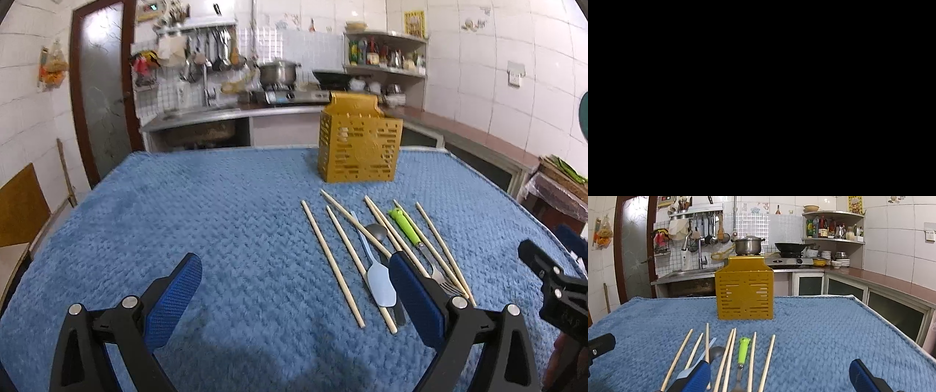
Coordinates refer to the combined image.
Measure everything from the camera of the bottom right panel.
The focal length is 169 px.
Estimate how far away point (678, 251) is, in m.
1.504
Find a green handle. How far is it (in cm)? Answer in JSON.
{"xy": [742, 353], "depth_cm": 29.2}
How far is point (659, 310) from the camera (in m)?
0.493
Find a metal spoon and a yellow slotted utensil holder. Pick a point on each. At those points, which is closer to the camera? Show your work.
Metal spoon: at (717, 351), depth ≈ 30.1 cm
Yellow slotted utensil holder: at (744, 295), depth ≈ 42.4 cm
Comparison: 30.1 < 42.4
Answer: metal spoon
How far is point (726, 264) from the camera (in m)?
1.662
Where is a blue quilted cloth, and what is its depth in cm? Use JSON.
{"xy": [833, 337], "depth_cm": 36.9}
